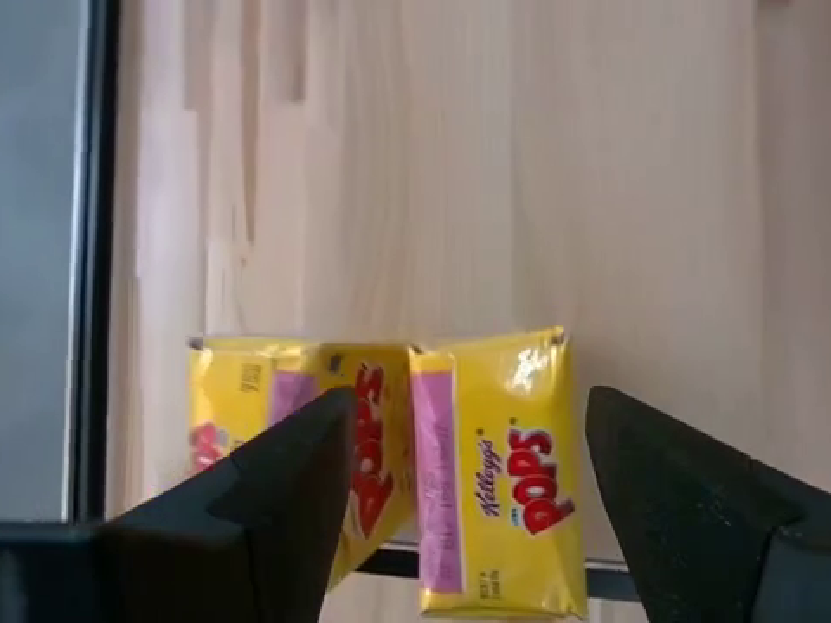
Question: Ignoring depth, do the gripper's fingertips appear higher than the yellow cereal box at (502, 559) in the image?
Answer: yes

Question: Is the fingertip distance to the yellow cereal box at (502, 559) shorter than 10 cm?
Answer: yes

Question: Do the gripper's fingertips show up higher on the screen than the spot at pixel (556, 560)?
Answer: yes

